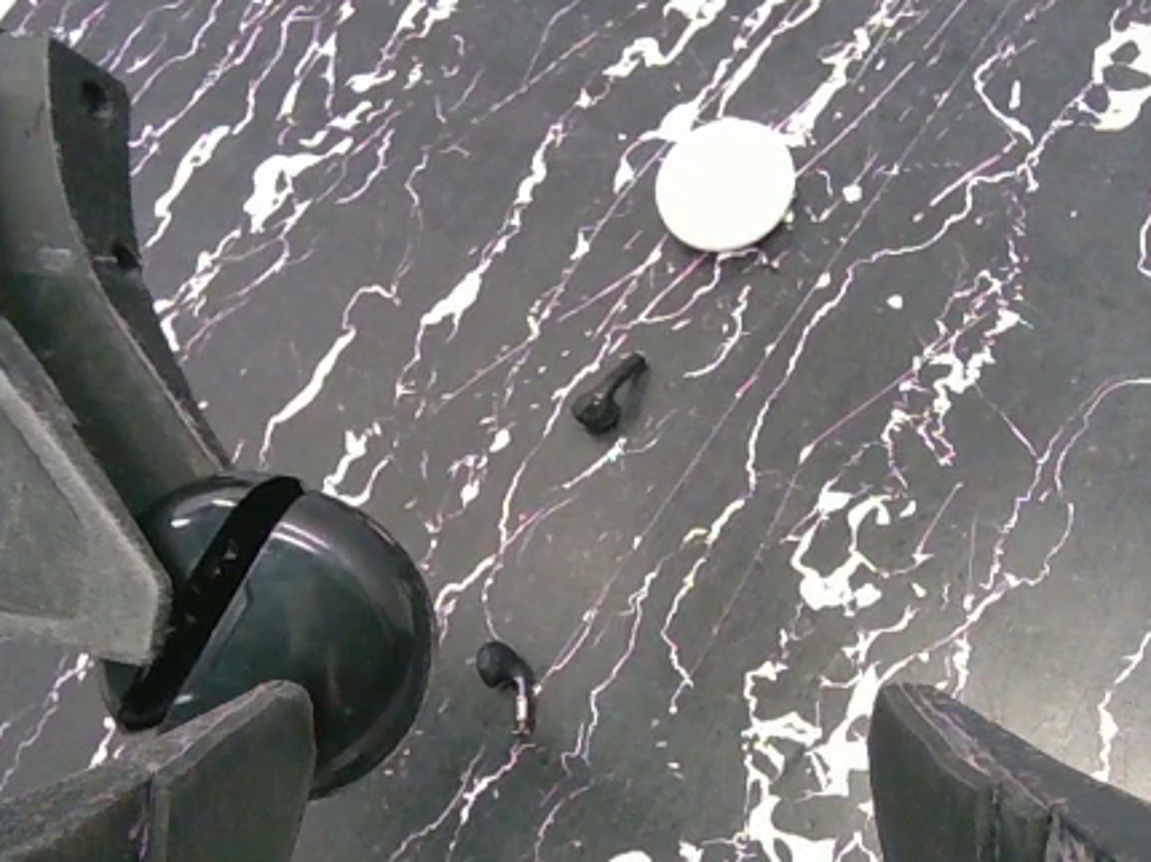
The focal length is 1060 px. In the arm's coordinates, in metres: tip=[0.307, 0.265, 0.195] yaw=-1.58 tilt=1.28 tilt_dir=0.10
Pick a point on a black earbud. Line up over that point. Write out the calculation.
Black earbud: at (499, 665)
Spot straight below the gripper: (810, 853)
Gap right in the picture ≈ -0.095 m
Gap up in the picture ≈ 0.062 m
Picture right, in the arm's axes = (cos(yaw), sin(yaw)) = (cos(-1.58), sin(-1.58)) = (-0.009, -1.000)
Picture up, in the arm's axes = (-sin(yaw), cos(yaw)) = (1.000, -0.009)
Move = gap right × picture right + gap up × picture up = -0.095 × (-0.009, -1.000) + 0.062 × (1.000, -0.009) = (0.063, 0.094) m
Target = tip + move = (0.307, 0.265) + (0.063, 0.094) = (0.370, 0.359) m
Distance to move = √(0.063² + 0.094²) = 0.113 m
Already lined up (within 0.02 m)? 0.113 ≥ 0.02, so no
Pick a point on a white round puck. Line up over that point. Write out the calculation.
White round puck: at (726, 183)
Spot straight below the gripper: (810, 853)
Gap right in the picture ≈ -0.010 m
Gap up in the picture ≈ 0.231 m
Picture right, in the arm's axes = (cos(yaw), sin(yaw)) = (cos(-1.58), sin(-1.58)) = (-0.009, -1.000)
Picture up, in the arm's axes = (-sin(yaw), cos(yaw)) = (1.000, -0.009)
Move = gap right × picture right + gap up × picture up = -0.010 × (-0.009, -1.000) + 0.231 × (1.000, -0.009) = (0.231, 0.008) m
Target = tip + move = (0.307, 0.265) + (0.231, 0.008) = (0.538, 0.273) m
Distance to move = √(0.231² + 0.008²) = 0.231 m
Already lined up (within 0.02 m)? 0.231 ≥ 0.02, so no
